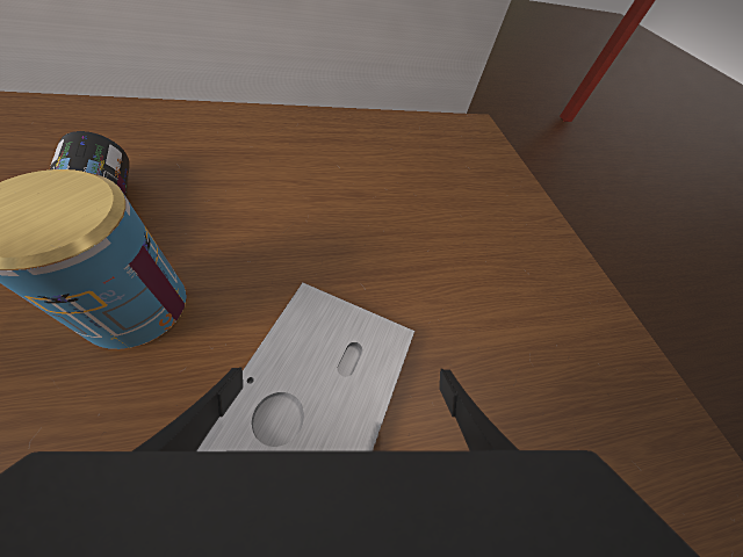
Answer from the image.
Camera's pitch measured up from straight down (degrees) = 35°
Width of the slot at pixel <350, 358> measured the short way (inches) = 0.5 inches
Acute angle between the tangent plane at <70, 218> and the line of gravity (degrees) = 90°
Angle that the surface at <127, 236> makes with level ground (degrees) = 90°
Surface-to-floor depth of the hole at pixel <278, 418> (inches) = 0.3 inches
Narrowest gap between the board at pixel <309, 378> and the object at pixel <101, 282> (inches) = 2.8 inches
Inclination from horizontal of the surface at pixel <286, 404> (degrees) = 0°
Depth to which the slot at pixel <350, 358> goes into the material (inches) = 0.3 inches
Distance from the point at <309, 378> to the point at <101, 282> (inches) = 5.6 inches
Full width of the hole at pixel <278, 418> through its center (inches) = 1.4 inches
